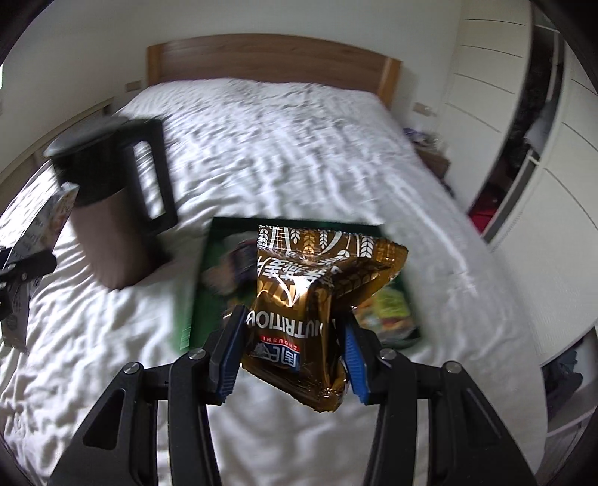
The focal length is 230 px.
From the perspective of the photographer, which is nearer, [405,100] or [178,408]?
[178,408]

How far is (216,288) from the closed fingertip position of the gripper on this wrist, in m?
0.194

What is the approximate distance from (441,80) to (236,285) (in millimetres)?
2055

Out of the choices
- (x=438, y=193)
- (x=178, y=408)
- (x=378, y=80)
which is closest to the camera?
(x=178, y=408)

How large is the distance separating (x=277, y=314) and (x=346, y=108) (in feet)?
4.185

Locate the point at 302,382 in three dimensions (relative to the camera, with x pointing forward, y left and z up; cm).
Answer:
(9.2, -0.5, -6.0)

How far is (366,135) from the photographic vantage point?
0.896 m

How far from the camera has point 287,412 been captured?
201 mm

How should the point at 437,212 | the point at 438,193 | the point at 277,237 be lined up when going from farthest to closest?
the point at 438,193 > the point at 437,212 > the point at 277,237

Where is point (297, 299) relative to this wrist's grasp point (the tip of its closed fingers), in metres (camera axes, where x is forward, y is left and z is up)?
(-0.033, -0.001, 0.016)

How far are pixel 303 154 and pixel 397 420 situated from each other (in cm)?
65.4

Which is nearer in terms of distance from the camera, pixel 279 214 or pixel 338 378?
pixel 338 378

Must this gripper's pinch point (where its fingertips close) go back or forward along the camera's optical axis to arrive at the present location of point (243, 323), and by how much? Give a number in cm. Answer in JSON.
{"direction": "back", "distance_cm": 2.9}

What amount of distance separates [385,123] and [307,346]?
4.359 ft

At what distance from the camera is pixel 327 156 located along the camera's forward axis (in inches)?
24.70

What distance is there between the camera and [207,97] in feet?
3.190

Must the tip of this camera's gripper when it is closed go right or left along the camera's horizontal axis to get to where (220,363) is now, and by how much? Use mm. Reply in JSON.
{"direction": "left", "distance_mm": 26}

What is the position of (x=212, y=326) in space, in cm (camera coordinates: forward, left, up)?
(26.4, 9.9, -9.4)

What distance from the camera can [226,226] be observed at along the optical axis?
1.199 feet

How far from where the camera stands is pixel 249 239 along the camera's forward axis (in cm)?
31.9

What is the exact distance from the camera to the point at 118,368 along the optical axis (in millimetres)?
193

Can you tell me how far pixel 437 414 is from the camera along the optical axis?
0.049 m

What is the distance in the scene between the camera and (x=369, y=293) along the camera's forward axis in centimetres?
10.5

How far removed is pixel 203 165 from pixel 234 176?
0.105 metres

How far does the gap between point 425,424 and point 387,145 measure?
94.1 centimetres

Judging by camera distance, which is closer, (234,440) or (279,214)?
(234,440)

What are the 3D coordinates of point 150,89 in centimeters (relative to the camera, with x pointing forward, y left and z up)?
(100.1, 90.6, 103.6)
